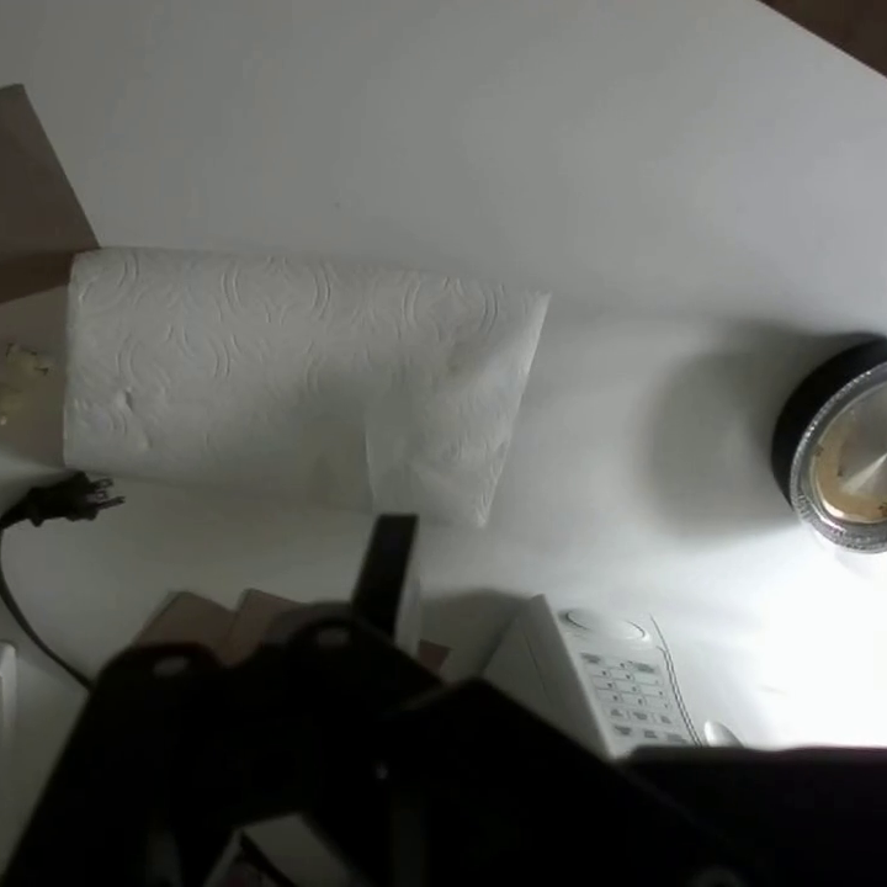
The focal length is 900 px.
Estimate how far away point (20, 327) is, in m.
0.520
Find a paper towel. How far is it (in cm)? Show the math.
Pixel: (282, 370)
Endpoints: (65, 343), (520, 408)
Span in pixels = √((520 − 65)² + (408 − 343)²) = 460 px
Actual span ≈ 27.6 cm
Depth = focal length × actual span / span in pixels = 900 × 27.6 / 460 = 54.0 cm
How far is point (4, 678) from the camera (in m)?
0.604
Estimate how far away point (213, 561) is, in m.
0.620
